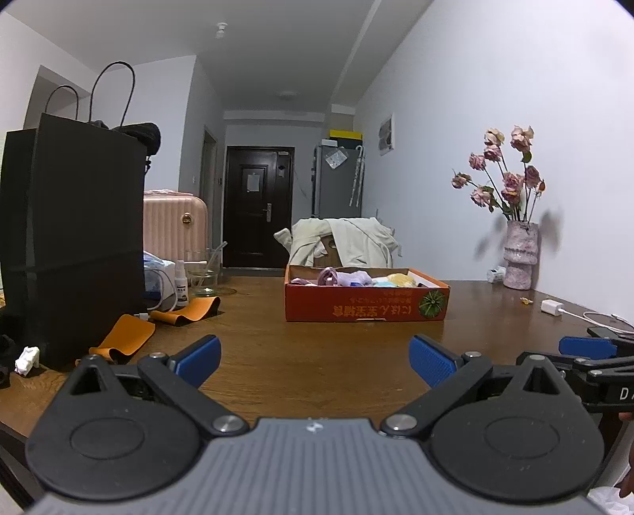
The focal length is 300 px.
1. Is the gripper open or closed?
Wide open
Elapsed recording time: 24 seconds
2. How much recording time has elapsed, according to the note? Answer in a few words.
24 seconds
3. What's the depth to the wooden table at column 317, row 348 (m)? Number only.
0.427
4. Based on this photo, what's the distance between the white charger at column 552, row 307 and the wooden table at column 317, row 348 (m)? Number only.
0.610
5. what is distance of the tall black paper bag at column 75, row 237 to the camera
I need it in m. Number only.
0.297
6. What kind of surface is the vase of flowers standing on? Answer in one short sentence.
It is standing on a brown wooden table.
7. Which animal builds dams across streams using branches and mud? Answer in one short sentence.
Beavers build dams from branches and mud.
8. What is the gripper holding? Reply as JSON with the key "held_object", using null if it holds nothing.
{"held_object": null}
